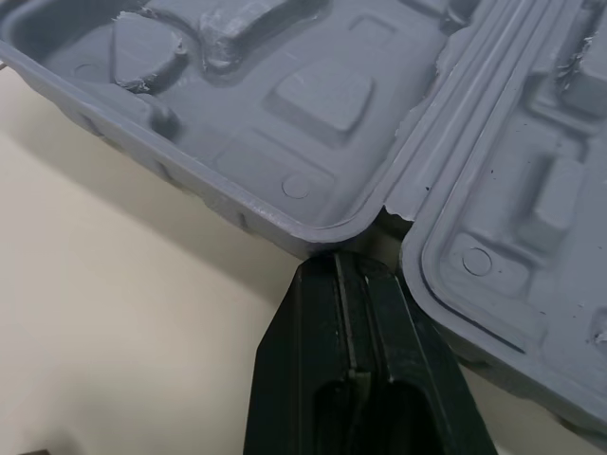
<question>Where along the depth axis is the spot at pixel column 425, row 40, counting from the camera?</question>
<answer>Approx. 14.0cm.</answer>
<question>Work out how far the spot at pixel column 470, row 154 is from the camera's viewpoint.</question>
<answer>Approx. 9.4cm.</answer>
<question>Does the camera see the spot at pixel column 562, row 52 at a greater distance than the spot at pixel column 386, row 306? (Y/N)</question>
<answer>Y.</answer>
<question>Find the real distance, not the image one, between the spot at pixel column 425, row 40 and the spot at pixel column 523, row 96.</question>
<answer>Approx. 4.2cm.</answer>
